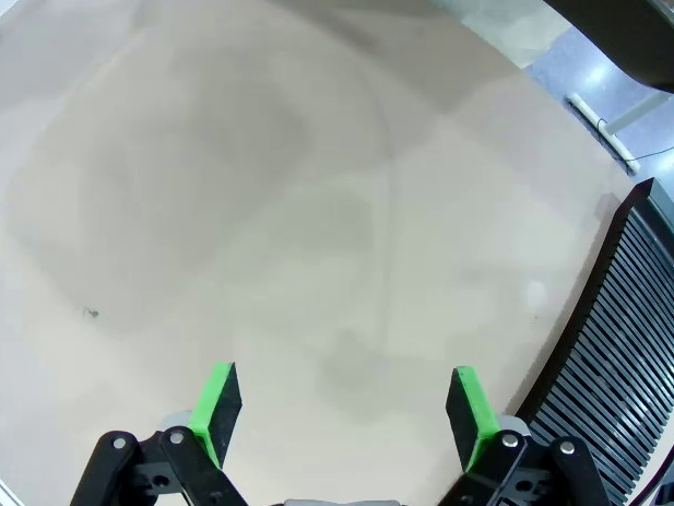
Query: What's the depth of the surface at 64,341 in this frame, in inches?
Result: 9 in
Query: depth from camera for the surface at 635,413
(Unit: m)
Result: 0.26 m
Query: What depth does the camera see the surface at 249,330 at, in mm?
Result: 254 mm
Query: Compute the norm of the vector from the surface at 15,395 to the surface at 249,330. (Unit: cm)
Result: 20 cm
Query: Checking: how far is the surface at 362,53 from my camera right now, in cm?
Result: 31 cm
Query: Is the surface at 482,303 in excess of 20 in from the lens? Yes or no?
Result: no
